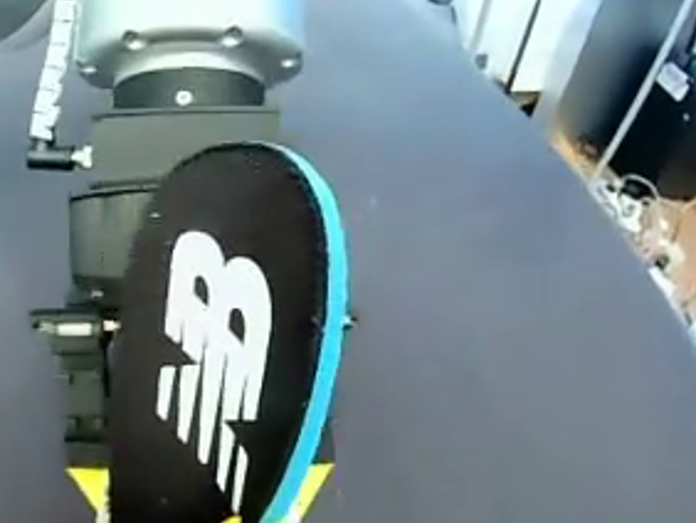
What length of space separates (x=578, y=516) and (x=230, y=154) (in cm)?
28.9

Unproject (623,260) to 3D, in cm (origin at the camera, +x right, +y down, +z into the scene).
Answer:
(25.2, -0.8, 43.0)

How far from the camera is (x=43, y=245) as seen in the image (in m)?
0.326

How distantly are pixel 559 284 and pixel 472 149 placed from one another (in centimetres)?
16.2

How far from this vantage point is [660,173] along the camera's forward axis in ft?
5.813

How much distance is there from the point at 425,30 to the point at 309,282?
0.650m

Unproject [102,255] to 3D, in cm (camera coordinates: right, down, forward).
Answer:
(-8.4, -0.3, 16.6)

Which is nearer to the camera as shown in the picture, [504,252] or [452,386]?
[452,386]

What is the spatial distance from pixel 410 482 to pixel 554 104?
76.62 inches

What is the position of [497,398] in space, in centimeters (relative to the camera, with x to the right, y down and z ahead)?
(9.7, 8.3, 31.4)

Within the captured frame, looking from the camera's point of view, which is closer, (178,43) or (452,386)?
(178,43)

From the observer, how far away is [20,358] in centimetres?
26.8

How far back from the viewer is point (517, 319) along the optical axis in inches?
14.16

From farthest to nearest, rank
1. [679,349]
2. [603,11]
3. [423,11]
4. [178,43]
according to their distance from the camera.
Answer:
1. [423,11]
2. [603,11]
3. [679,349]
4. [178,43]

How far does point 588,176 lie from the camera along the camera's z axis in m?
1.897

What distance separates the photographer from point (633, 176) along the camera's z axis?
1.836 metres

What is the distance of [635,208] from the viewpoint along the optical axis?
1.768 meters

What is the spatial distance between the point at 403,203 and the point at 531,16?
1.537 meters

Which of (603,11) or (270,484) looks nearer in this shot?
(270,484)

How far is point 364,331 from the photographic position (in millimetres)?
328

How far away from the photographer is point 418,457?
0.279m

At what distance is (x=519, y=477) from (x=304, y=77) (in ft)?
1.384

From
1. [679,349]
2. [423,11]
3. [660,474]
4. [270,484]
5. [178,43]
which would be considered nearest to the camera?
[270,484]
